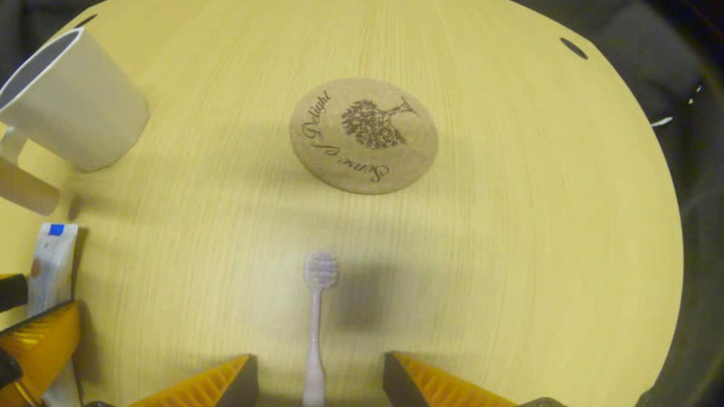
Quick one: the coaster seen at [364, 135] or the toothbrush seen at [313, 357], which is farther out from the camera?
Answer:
the coaster
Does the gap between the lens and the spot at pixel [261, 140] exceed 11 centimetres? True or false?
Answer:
true
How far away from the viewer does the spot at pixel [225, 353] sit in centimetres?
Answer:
14 centimetres
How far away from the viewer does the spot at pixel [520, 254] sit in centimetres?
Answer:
19 centimetres
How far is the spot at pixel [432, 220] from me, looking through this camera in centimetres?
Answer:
19 centimetres
